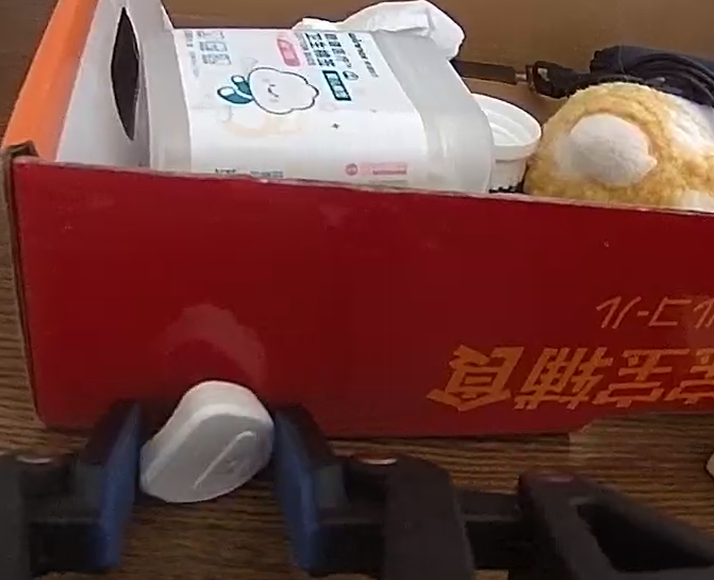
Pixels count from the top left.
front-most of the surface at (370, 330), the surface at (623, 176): surface at (370, 330)
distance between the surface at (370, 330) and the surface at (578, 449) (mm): 74
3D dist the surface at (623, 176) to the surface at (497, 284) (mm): 82
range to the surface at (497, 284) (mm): 155
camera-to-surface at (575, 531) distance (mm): 87
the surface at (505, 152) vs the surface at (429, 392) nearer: surface at (429, 392)
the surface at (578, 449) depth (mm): 195
